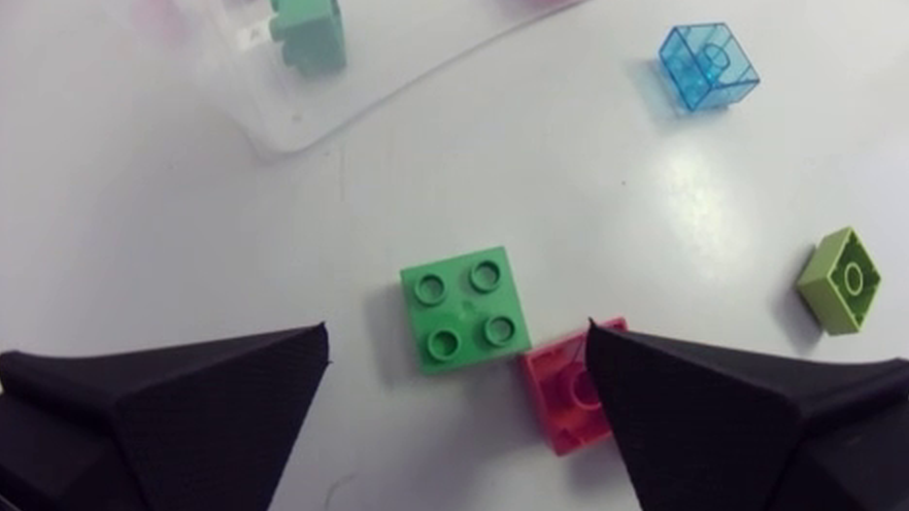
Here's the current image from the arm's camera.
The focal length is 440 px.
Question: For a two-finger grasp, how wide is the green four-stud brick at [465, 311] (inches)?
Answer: approximately 1.2 in

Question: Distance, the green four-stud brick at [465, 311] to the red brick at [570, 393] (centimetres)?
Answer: approximately 3.8 cm

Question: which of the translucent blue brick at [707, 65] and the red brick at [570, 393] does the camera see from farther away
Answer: the translucent blue brick

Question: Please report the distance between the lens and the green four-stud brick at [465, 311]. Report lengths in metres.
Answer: approximately 0.123 m

